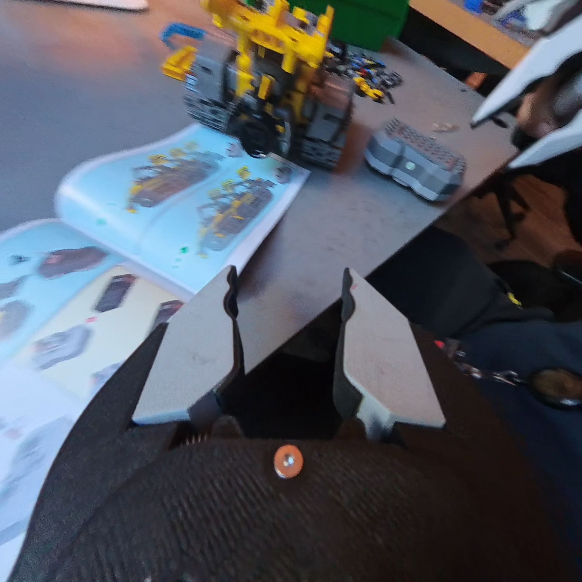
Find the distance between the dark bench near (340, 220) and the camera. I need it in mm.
roughly 235 mm
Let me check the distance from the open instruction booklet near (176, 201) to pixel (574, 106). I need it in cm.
roughly 33.8 cm
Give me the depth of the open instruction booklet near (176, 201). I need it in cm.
roughly 18.2 cm
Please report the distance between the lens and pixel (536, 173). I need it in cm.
roughly 31.6 cm
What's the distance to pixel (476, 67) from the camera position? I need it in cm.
roughly 51.7 cm
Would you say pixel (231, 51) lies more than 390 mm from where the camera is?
no
